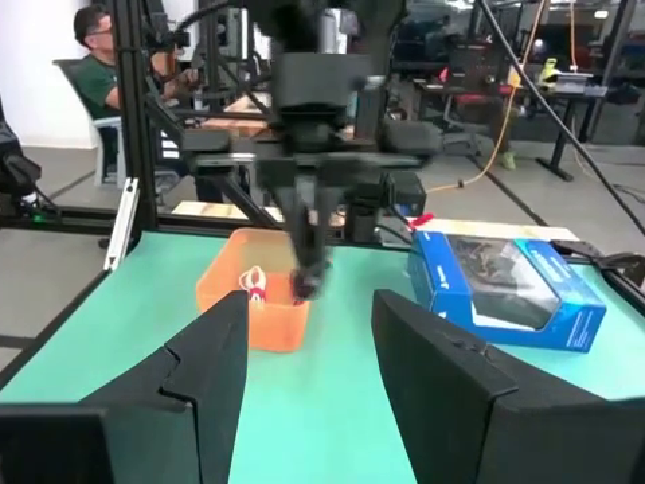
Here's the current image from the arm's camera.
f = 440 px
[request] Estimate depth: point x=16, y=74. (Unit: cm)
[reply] About 339.2 centimeters
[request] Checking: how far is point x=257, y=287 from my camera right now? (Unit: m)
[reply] About 0.578 meters
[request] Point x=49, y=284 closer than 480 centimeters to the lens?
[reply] Yes
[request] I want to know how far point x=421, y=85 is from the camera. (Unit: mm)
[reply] About 3612 millimeters
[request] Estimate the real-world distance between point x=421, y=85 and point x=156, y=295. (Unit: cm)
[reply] About 347.9 centimeters
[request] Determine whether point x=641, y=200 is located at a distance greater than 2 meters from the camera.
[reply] Yes
